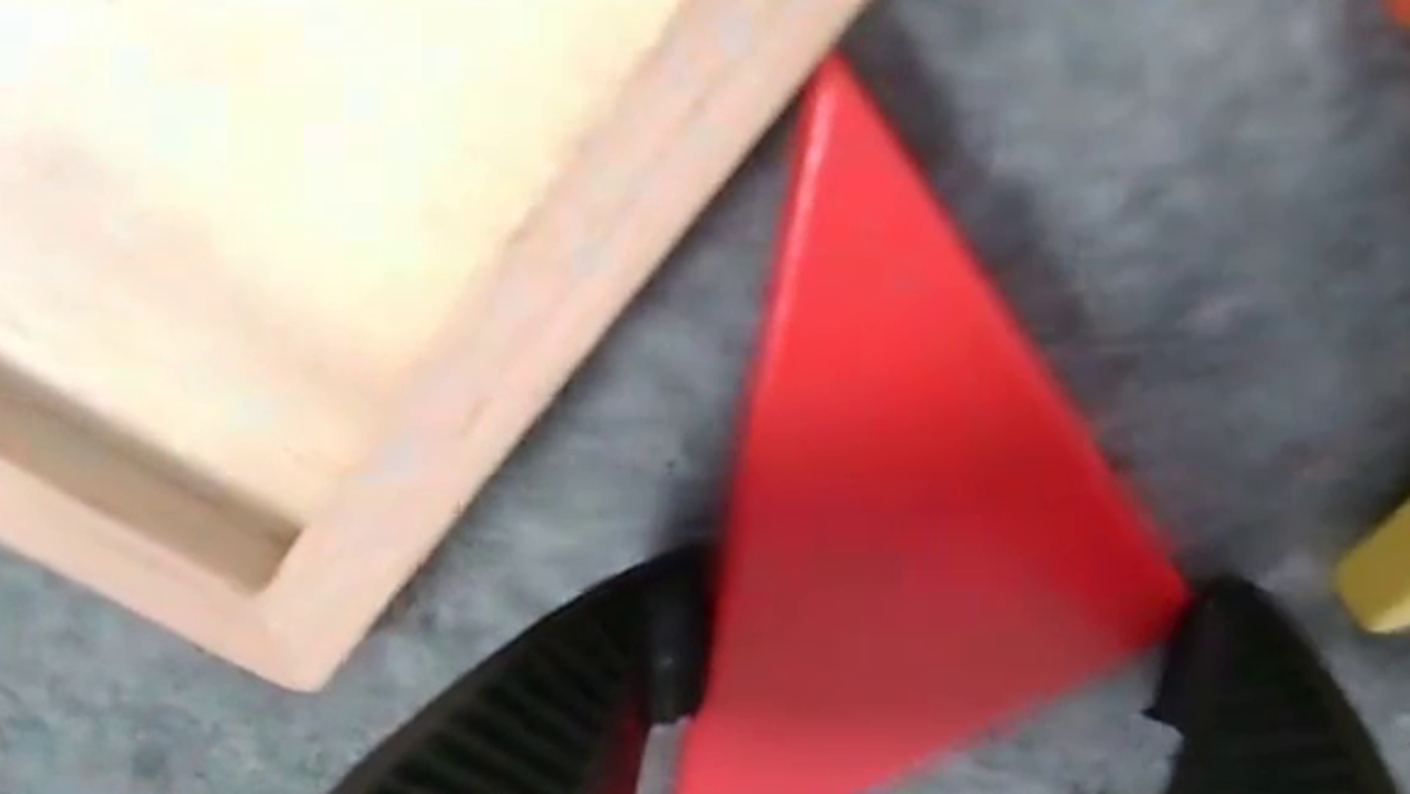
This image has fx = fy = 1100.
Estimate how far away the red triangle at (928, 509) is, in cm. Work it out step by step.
Real span ≈ 4.6 cm
Edge pixels: (734, 473), (1167, 555)
Apparent span = sqrt((1167 - 734)^2 + (555 - 473)^2) = 441 px
Depth = focal length * real span / apparent span = 1100 * 4.6 / 441 = 11.5 cm
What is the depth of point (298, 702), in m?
0.133
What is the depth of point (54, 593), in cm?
12.6
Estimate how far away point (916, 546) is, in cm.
11.0
